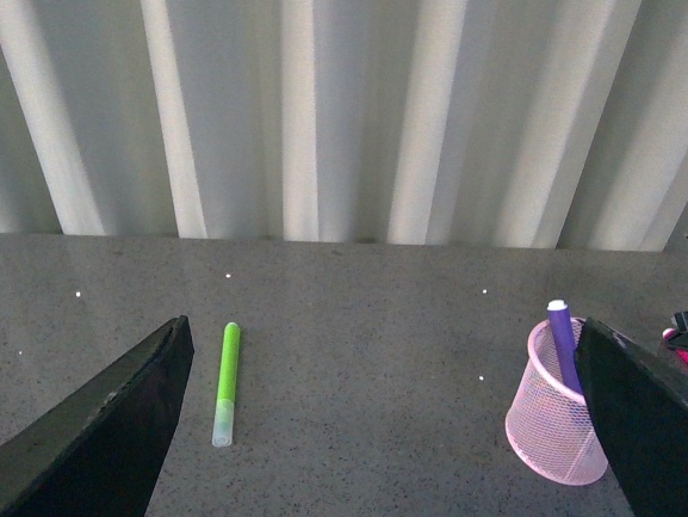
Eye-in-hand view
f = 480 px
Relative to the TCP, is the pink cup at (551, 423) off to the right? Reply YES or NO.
YES
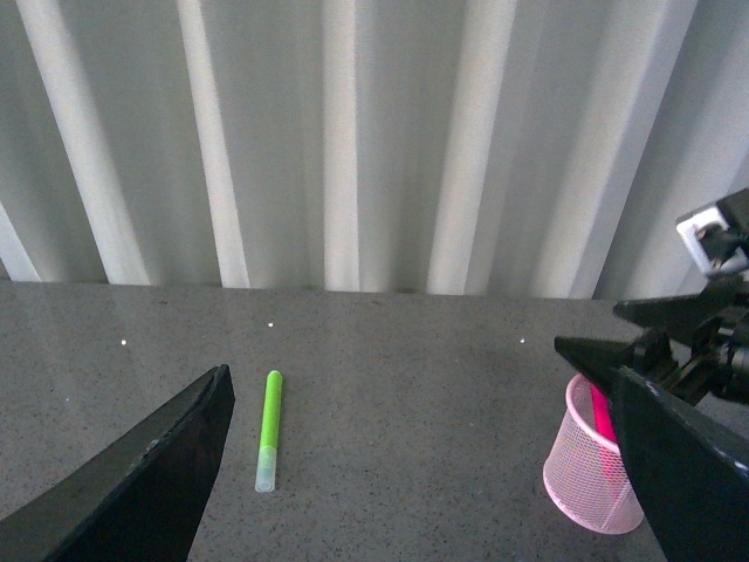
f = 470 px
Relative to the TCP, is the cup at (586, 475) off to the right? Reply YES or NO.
YES
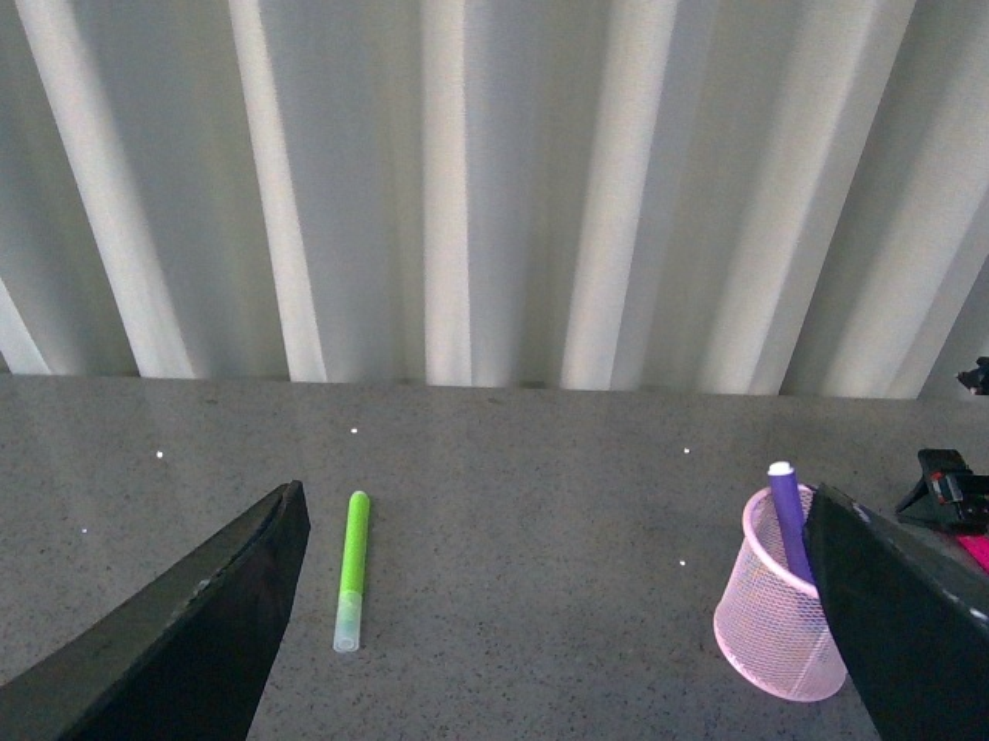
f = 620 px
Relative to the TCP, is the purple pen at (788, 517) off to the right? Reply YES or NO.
YES
